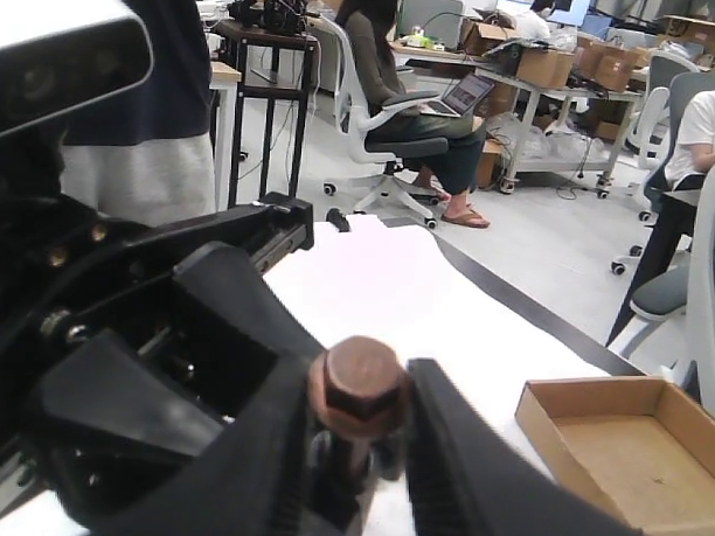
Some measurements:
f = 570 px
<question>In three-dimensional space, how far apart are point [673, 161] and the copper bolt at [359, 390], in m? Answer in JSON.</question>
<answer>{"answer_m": 3.02}</answer>
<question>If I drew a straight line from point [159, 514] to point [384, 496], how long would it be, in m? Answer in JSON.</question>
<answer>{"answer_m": 0.39}</answer>
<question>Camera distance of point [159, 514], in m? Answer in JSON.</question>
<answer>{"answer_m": 0.07}</answer>
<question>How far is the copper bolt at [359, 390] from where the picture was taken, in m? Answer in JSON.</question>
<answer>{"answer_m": 0.10}</answer>
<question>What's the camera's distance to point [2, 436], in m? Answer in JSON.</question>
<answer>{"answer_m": 0.14}</answer>
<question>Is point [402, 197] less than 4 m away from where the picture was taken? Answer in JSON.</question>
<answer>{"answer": true}</answer>
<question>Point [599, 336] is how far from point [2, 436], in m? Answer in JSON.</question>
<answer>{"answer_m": 2.31}</answer>
